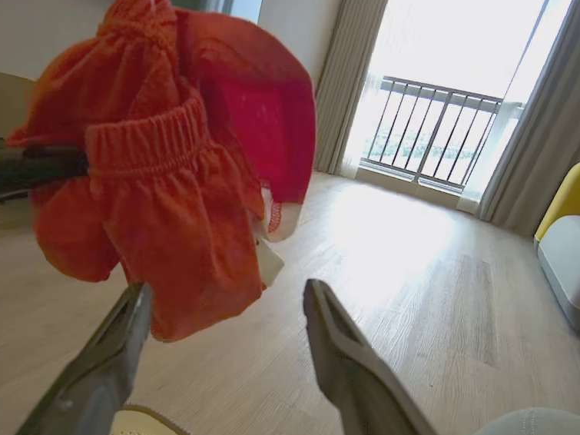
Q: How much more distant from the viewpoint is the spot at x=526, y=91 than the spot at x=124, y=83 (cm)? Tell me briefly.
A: It's 299.9 cm deeper.
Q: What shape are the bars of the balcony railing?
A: Thin, straight and upright
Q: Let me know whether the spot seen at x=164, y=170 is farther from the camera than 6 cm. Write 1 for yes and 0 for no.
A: 1
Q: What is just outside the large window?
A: A balcony railing
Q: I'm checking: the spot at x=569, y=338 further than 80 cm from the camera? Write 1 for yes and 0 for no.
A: 1
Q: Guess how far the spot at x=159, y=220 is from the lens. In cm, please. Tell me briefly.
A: Close to 13.9 cm.
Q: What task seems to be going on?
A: Handling or tidying up clothes
